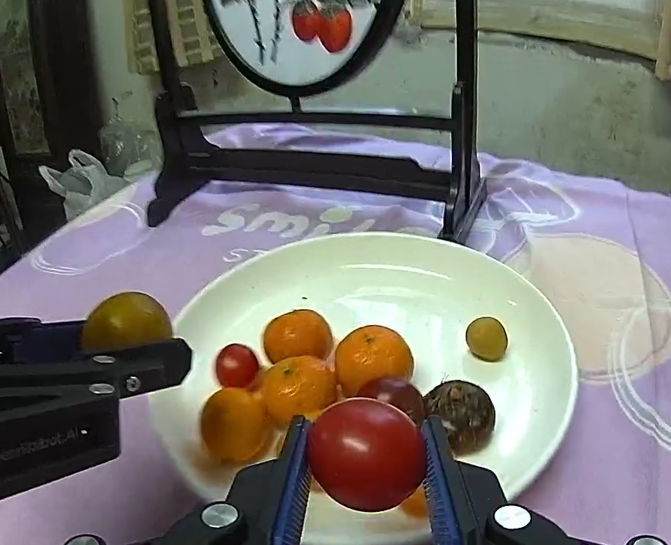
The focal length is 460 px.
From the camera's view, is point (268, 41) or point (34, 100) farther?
point (34, 100)

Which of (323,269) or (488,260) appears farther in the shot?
(323,269)

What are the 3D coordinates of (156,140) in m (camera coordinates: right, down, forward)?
(-0.586, -0.439, 1.394)

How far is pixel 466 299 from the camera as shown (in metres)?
0.320

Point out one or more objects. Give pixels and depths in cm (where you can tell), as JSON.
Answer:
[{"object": "cherry tomato", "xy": [237, 365], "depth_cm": 26.8}, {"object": "brown rough-skinned fruit", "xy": [458, 417], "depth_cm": 22.2}, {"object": "red tomato", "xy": [368, 452], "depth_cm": 10.2}, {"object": "small green-yellow fruit", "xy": [486, 338], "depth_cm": 27.2}, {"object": "dark red fruit", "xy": [398, 395]}]

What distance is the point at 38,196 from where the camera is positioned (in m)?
1.502

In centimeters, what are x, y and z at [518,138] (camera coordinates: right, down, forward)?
(40.2, -30.7, 94.9)

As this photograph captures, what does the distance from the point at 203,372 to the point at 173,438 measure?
0.070 metres

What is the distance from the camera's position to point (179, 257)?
0.428 m

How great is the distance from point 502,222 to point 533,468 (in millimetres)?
283

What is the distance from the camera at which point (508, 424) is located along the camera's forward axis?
0.766 ft

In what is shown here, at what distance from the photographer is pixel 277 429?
0.237 m

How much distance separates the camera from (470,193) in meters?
0.407

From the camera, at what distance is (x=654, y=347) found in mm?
257

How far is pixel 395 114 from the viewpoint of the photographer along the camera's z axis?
396 millimetres

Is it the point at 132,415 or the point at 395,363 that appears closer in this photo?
the point at 395,363

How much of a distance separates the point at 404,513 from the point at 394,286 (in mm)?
182
